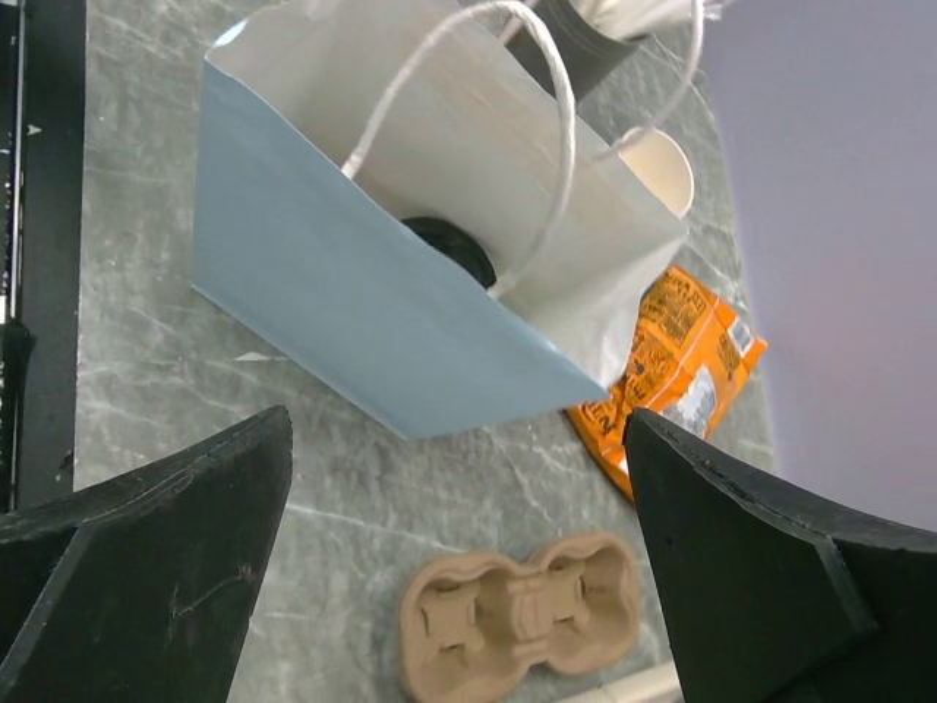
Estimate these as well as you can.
**If the end effector travels 100 mm straight along where it's pointed, does it stop short of the brown cardboard cup carrier at x=486, y=615? Write 1 for yes and 0 for no.**
0

**How far does the brown cardboard cup carrier at x=486, y=615 sit to either side of the jaws (millimetres)? No need to be exact.**
right 11 mm

